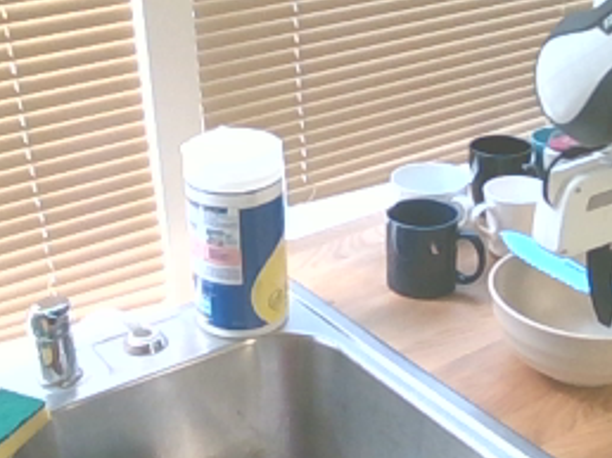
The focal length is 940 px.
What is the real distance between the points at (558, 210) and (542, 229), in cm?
2.7
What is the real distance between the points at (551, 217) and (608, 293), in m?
0.121
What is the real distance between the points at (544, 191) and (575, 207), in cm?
3.0
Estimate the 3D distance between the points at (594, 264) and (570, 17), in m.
0.273
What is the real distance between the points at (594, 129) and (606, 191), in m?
0.160
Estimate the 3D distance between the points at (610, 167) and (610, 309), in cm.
15.1
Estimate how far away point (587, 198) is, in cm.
80.3
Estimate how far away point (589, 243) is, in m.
0.819
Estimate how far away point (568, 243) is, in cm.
80.6
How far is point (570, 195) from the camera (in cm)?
78.8
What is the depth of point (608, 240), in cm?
84.0
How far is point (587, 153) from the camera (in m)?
0.799
